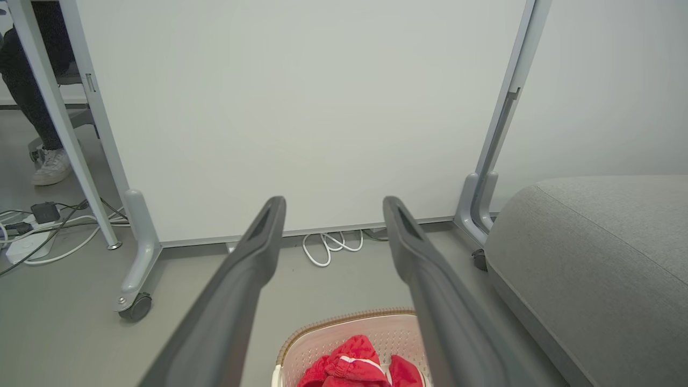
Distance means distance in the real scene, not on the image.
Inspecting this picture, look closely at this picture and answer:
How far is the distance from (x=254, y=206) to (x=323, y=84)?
36.4cm

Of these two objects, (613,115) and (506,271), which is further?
(613,115)

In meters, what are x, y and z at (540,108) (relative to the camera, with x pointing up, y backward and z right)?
(0.225, -0.760, 0.585)

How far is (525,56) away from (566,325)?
0.635m

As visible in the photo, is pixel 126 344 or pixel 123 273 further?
pixel 123 273

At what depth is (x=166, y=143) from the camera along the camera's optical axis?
0.589 meters

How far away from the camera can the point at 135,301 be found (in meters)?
0.568

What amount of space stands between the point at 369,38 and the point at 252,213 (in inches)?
20.63

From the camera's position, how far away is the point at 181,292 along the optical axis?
0.657 metres

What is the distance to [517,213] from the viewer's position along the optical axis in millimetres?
576

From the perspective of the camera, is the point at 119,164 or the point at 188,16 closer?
the point at 188,16

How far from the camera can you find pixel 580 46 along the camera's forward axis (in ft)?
2.245

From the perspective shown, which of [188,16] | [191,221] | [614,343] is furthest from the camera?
[191,221]

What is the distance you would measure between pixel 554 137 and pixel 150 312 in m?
1.234

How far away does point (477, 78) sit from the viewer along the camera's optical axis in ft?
2.212

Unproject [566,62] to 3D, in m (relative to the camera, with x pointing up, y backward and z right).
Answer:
(0.340, -0.702, 0.620)

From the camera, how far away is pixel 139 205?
0.636m

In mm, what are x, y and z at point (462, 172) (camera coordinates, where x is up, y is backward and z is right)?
(40, -812, 371)

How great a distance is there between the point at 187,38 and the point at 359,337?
0.642 metres

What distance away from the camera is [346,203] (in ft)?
2.534

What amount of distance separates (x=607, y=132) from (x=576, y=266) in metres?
0.728

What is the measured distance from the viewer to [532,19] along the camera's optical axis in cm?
63.4

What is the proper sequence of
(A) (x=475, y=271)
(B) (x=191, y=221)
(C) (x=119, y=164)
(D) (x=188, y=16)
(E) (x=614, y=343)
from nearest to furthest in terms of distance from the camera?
(E) (x=614, y=343) → (D) (x=188, y=16) → (C) (x=119, y=164) → (B) (x=191, y=221) → (A) (x=475, y=271)
